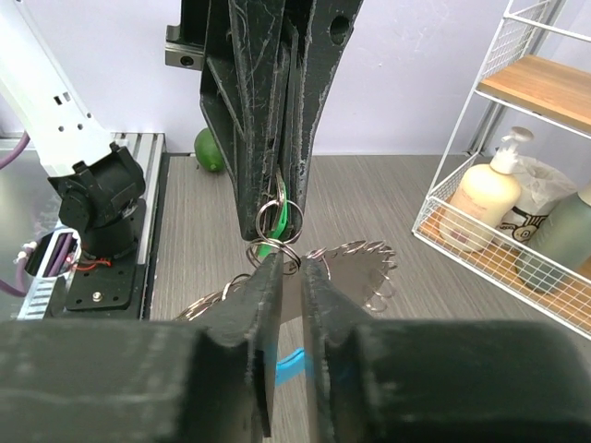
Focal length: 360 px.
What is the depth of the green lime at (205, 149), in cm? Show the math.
Physical size ≈ 7.3 cm
Opposite edges: (198, 134), (216, 171)
Size in pixels = sqrt((216 - 198)^2 + (171 - 134)^2) = 41 px
Depth = focal length * physical size / size in pixels = 360 * 7.3 / 41 = 64.1 cm
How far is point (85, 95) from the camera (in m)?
0.641
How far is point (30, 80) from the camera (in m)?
0.322
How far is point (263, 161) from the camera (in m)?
0.132
